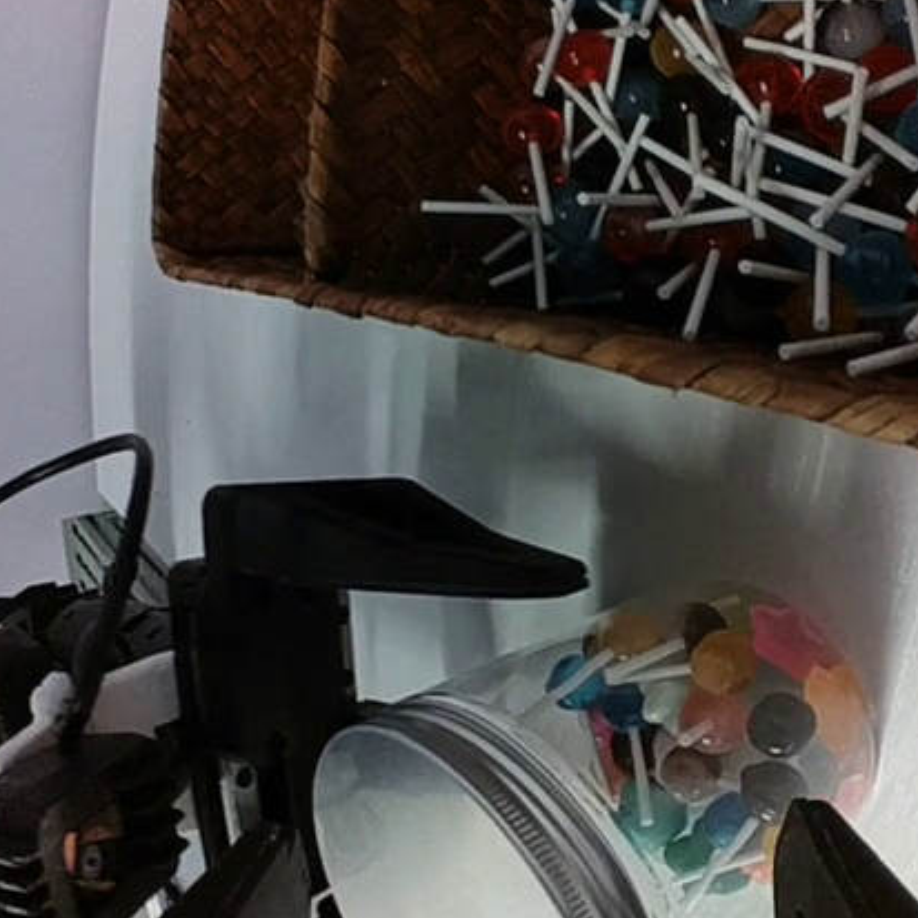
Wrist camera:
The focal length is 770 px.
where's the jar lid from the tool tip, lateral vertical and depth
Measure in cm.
left by 0.7 cm; down by 2.2 cm; forward by 1.0 cm
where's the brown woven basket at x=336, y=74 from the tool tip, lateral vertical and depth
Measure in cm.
left by 3.8 cm; up by 10.0 cm; forward by 10.3 cm
